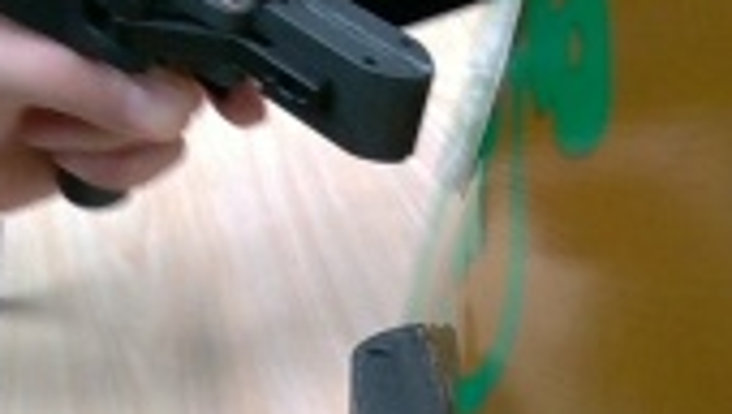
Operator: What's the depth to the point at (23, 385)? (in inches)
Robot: 14.0
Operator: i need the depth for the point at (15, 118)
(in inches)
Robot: 10.5
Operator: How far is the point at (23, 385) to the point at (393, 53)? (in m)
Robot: 0.224
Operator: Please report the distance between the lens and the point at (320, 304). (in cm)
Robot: 35.9
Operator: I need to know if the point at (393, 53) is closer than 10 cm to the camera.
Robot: No.
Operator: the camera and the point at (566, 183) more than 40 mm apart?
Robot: Yes.
